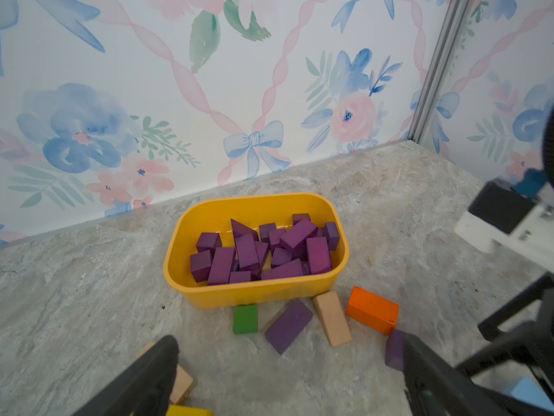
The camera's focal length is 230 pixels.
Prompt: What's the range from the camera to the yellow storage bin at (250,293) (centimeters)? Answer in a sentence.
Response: The camera sees the yellow storage bin at (250,293) at a depth of 29.3 centimeters.

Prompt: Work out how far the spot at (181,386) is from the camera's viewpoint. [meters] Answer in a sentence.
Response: In camera coordinates, the spot at (181,386) has a depth of 0.252 meters.

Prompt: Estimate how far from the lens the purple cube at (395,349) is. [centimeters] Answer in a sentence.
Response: From the viewpoint of this photo, the purple cube at (395,349) is 25.2 centimeters away.

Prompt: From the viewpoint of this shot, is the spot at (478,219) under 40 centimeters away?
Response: Yes

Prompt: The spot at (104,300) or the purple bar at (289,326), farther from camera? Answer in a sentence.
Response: Comparing the purple bar at (289,326) and the spot at (104,300), the more distant object is the spot at (104,300).

